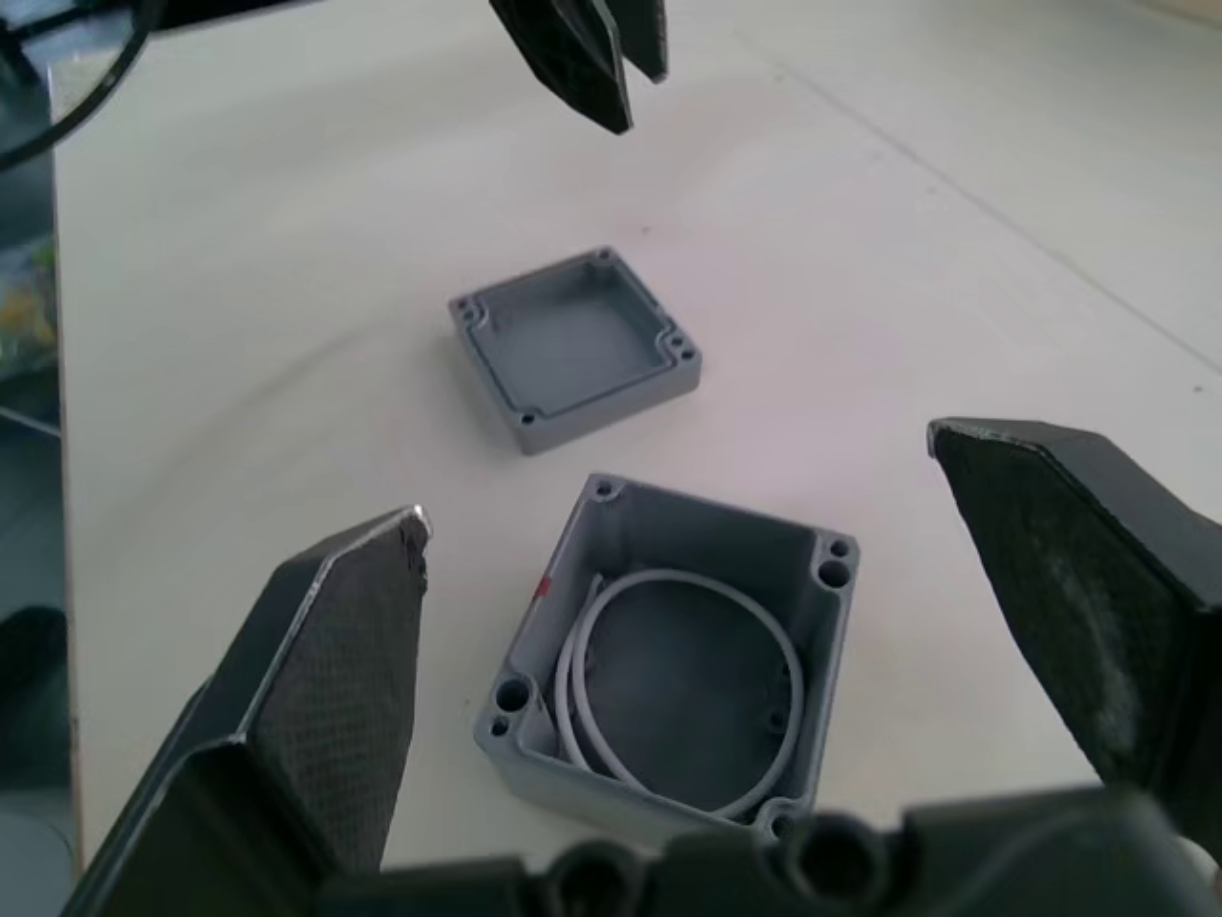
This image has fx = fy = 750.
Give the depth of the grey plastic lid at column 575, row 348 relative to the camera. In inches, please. around 10.9 in
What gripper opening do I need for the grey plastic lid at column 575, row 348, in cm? around 7.1 cm
